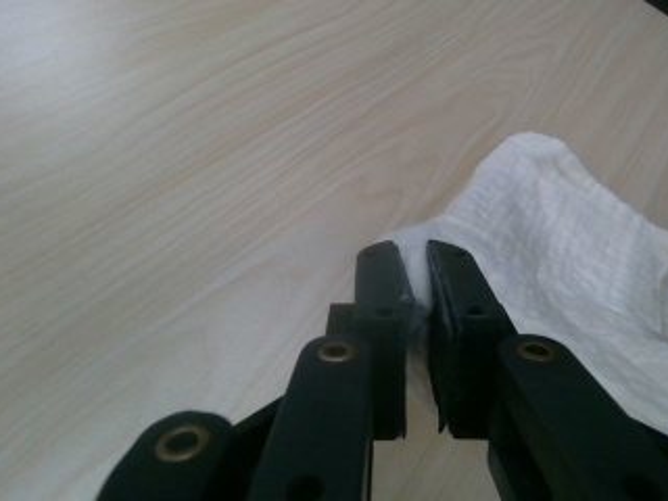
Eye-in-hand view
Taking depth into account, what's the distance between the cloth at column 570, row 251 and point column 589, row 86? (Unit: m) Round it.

That's roughly 0.19m.

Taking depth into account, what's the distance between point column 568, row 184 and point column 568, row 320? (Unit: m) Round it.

That's roughly 0.11m.

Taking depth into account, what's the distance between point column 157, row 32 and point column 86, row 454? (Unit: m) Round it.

That's roughly 0.24m.

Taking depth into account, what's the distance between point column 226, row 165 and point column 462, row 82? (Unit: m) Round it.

That's roughly 0.19m.

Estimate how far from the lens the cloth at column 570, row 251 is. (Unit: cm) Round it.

26cm, roughly.

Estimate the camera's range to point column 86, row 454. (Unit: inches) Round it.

7in or so.

